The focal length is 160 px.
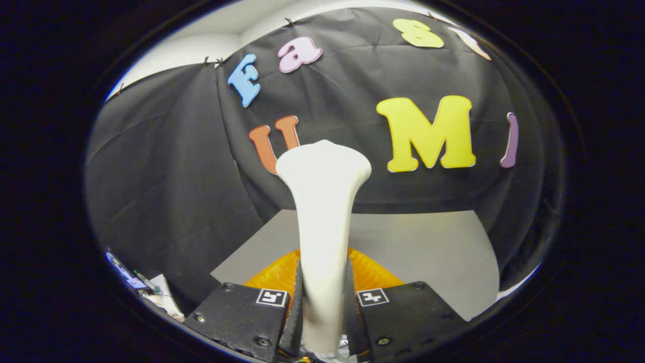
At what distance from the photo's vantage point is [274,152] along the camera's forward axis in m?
0.699

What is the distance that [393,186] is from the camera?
1.932 ft

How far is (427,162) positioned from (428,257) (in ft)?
1.328

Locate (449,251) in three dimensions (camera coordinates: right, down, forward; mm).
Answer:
(223, 141, 206)

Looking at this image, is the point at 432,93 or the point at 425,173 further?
the point at 425,173

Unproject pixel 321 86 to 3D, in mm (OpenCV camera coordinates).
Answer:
(-22, -411, 491)

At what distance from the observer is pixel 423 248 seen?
0.785 feet

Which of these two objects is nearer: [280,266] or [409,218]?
[280,266]

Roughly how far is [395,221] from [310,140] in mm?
458

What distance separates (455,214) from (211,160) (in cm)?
102.4

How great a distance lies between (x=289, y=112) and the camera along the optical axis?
1.905 feet

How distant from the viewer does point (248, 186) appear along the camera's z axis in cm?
86.4

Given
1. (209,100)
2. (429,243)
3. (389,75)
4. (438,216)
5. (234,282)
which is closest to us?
(234,282)

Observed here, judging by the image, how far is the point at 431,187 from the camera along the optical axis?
0.528 meters

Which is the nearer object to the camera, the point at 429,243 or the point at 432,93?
the point at 429,243

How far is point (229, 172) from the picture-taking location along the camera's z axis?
2.576 feet

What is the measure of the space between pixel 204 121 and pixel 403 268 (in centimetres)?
100.5

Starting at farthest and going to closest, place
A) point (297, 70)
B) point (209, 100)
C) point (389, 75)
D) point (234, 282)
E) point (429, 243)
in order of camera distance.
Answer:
point (209, 100) > point (297, 70) > point (389, 75) > point (429, 243) > point (234, 282)

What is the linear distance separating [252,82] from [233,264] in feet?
2.616

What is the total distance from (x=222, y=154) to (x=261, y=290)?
0.896m

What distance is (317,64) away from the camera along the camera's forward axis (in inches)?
17.30

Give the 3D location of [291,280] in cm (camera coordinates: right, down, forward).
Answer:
(-2.3, 7.0, 8.4)

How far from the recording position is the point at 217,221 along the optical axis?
0.721 meters
